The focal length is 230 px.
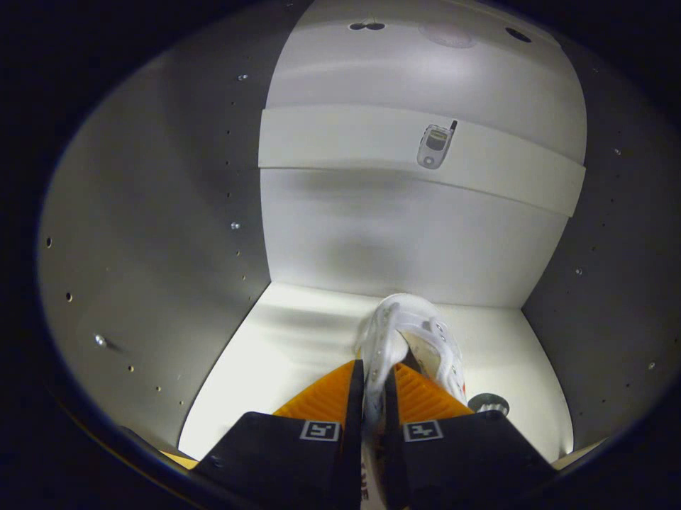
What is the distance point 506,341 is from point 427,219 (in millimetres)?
170

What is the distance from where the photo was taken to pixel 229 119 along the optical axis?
143 mm

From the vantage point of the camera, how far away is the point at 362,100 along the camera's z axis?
0.532 ft

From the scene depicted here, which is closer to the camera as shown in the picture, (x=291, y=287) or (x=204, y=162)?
(x=204, y=162)

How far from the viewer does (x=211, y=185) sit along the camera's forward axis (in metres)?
0.155

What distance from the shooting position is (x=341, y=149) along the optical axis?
0.188 m

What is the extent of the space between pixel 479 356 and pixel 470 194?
0.176m

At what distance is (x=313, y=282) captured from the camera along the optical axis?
27.7cm

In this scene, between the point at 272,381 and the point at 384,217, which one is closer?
the point at 272,381

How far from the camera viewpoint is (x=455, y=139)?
16.0 cm

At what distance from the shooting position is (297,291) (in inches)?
10.68

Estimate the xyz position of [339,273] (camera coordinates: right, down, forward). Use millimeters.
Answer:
(-2, 24, 262)

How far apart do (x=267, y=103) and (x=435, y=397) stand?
0.294 metres

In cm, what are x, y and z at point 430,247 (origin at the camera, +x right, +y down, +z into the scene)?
(8.9, -0.9, 22.0)

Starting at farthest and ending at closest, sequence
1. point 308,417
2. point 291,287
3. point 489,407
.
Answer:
point 291,287 > point 489,407 > point 308,417

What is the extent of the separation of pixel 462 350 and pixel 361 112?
0.267m

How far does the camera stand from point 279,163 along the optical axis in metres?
0.206
